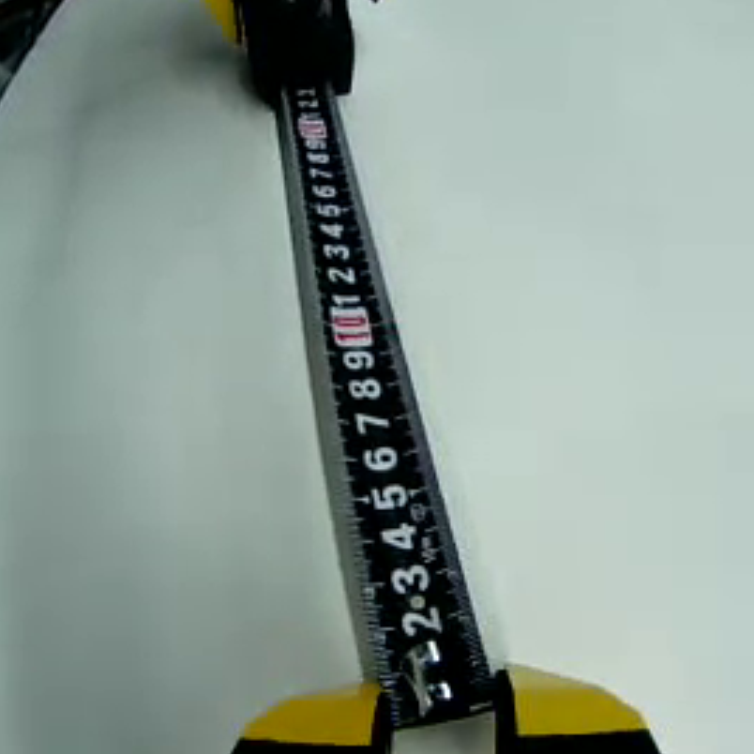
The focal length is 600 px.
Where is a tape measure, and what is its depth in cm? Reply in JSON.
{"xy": [398, 555], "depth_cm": 13.1}
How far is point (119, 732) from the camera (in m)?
0.120
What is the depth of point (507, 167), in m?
0.208
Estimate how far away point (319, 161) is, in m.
0.198
